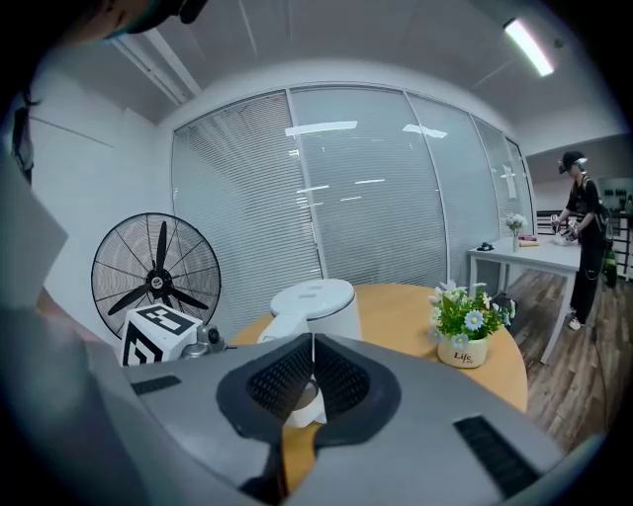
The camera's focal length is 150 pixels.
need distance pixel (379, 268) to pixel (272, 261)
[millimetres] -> Around 736 millimetres, point to point.
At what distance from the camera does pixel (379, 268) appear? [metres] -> 1.009 metres or so.
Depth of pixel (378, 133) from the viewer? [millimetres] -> Estimated at 885 millimetres.
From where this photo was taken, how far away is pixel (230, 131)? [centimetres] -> The camera is 81.1 centimetres from pixel (230, 131).
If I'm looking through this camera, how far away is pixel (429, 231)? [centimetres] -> The camera is 100.5 centimetres from pixel (429, 231).
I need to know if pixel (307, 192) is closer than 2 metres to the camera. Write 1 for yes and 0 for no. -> 1
